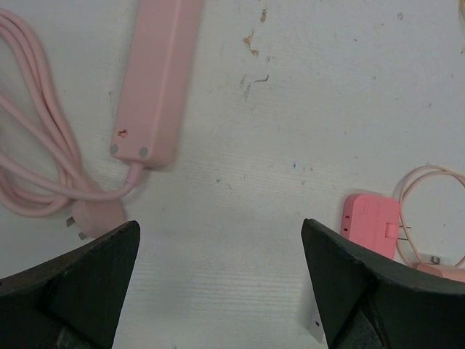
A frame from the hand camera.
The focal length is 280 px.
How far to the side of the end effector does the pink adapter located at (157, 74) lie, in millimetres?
Left: 56 millimetres

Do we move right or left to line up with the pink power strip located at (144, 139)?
Left

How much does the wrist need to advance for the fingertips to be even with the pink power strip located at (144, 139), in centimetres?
9.0 centimetres

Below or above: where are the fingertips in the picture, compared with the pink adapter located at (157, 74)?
Below

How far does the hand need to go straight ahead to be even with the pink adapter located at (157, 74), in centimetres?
13.4 centimetres

